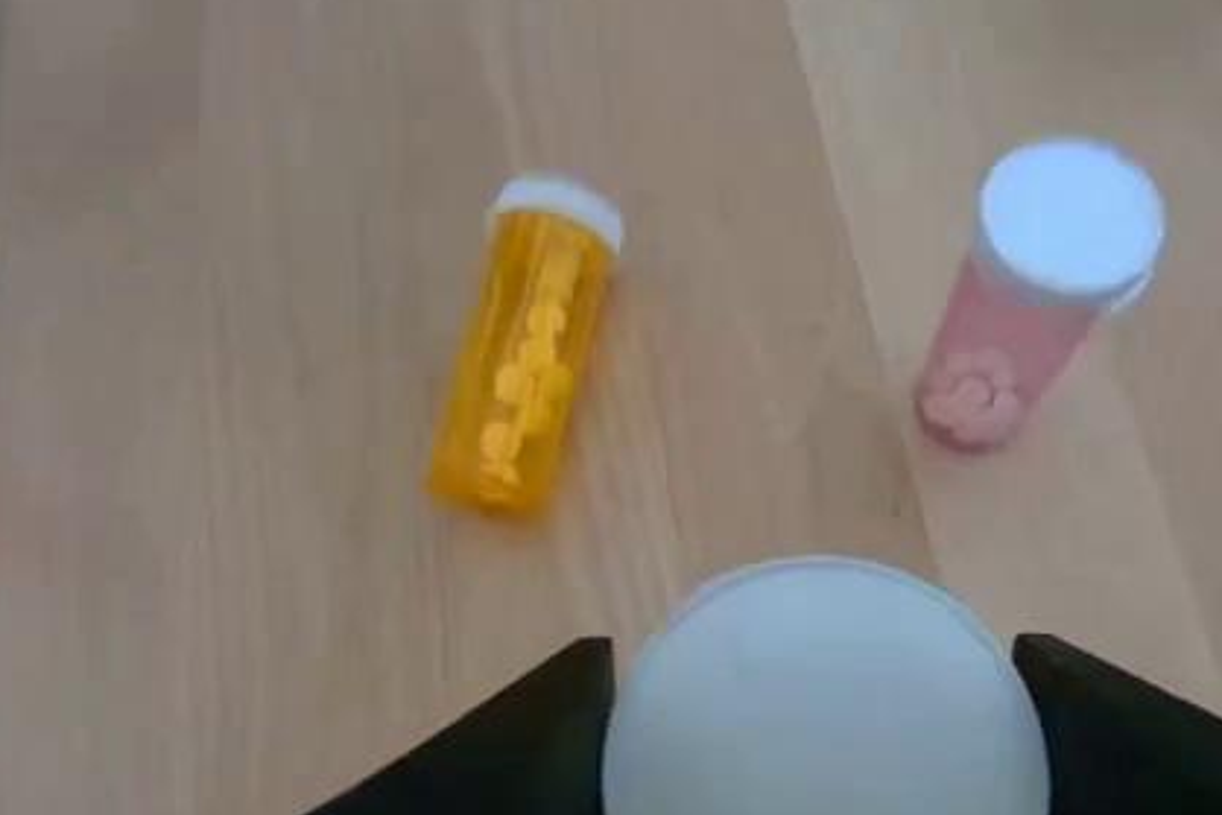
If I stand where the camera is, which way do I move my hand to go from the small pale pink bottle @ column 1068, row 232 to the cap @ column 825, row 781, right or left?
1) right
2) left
2

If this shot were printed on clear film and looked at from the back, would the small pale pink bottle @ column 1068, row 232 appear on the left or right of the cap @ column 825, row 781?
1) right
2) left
2

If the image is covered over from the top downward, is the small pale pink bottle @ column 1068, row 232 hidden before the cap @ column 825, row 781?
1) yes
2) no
1

